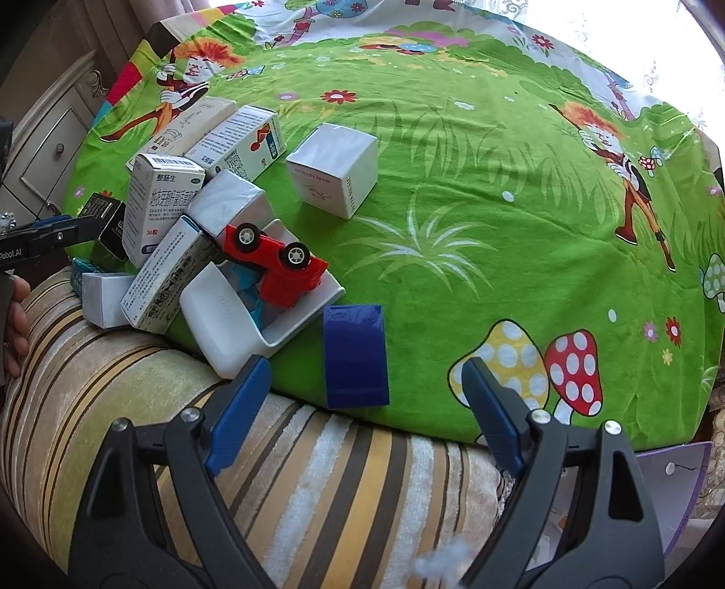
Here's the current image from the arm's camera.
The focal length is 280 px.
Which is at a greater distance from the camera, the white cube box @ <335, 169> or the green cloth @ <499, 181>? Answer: Between the green cloth @ <499, 181> and the white cube box @ <335, 169>, the one that lies farther from the camera is the green cloth.
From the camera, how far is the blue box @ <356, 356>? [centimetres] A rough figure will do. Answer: The camera is separated from the blue box @ <356, 356> by 12 centimetres.
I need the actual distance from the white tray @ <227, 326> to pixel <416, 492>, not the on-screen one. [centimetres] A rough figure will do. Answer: Measured point to point, the white tray @ <227, 326> and pixel <416, 492> are 12 centimetres apart.
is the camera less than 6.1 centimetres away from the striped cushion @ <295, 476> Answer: No
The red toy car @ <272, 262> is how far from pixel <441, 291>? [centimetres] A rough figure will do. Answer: Going straight from pixel <441, 291> to the red toy car @ <272, 262> covers 9 centimetres.
